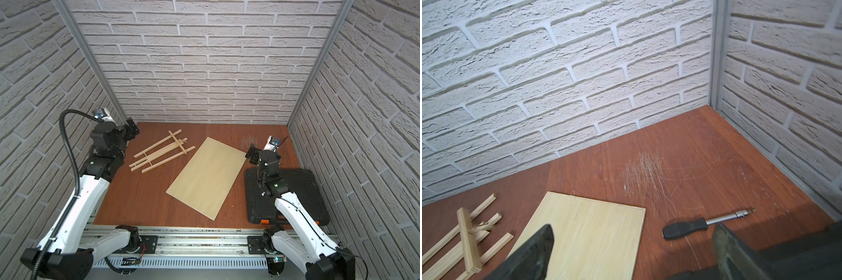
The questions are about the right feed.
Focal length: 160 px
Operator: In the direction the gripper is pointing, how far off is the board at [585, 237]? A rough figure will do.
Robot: 17 centimetres
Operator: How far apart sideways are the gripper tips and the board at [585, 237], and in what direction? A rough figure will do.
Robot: 11 centimetres left
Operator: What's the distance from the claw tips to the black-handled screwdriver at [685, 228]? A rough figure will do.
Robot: 26 centimetres
